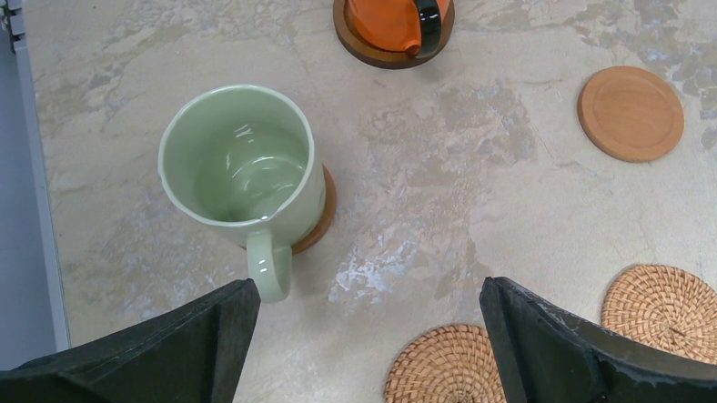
Tell me how much farther the gripper must advance to line up with the brown coaster at [665, 309]. No need to be exact. Answer in a sentence.

Measured along the approach axis, the fingertips are short of the brown coaster at [665, 309] by 7 cm.

How far forward along the approach axis does the pale green cup sit relative to the gripper's fingertips? No need to be exact. Answer in a sentence.

For the fingertips to be even with the pale green cup, the arm must advance 15 cm.

Please report the distance between the lens and the wooden coaster at [631, 111]. No need to be exact. Answer in a sentence.

Seen from the camera, the wooden coaster at [631, 111] lies at a depth of 33 cm.

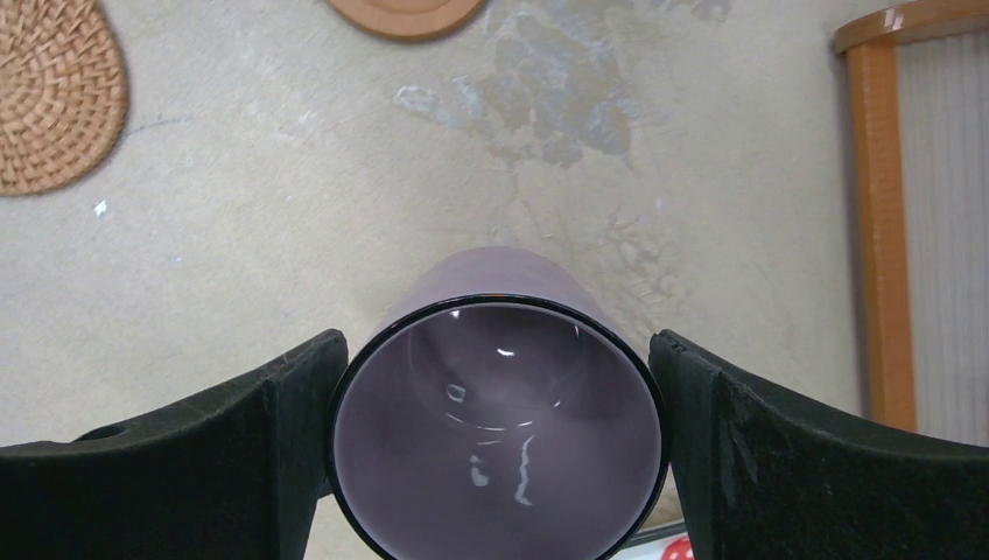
Tell me how much farther the gripper must advance to line up with the bare woven coaster at [63, 82]. No need to be exact. Answer in a sentence.

Measured along the approach axis, the fingertips are short of the bare woven coaster at [63, 82] by 12 cm.

Please report the distance between the lens and the purple cup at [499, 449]. No need to be exact. Answer in a sentence.

Seen from the camera, the purple cup lies at a depth of 17 cm.

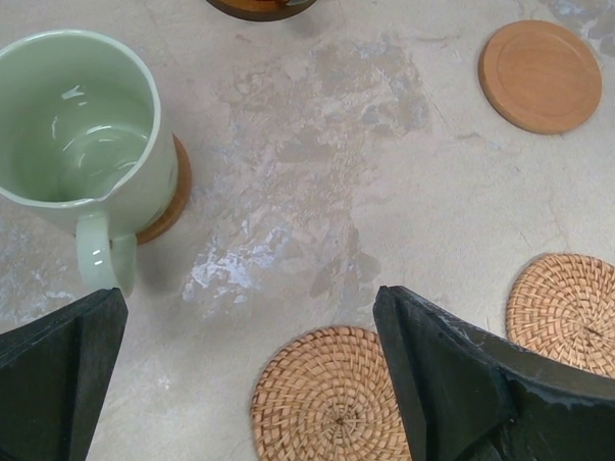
Tell me how much farther the gripper must advance to line up with the brown coaster at [578, 311]. No need to be exact. Answer in a sentence.

Measured along the approach axis, the fingertips are short of the brown coaster at [578, 311] by 6 cm.

Please report the distance between the lens and the wooden coaster at [540, 77]. No need to be exact. Answer in a sentence.

Seen from the camera, the wooden coaster at [540, 77] lies at a depth of 32 cm.

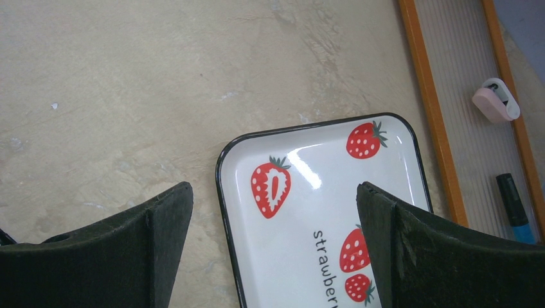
Tell me how much farther the gripper must advance to line up with the blue marker. No need to be exact. Answer in a sentence.

Measured along the approach axis, the fingertips are short of the blue marker by 10 cm.

Please report the distance between the lens and the strawberry-print tray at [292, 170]. No need to be exact. Answer in a sentence.

Seen from the camera, the strawberry-print tray lies at a depth of 32 cm.

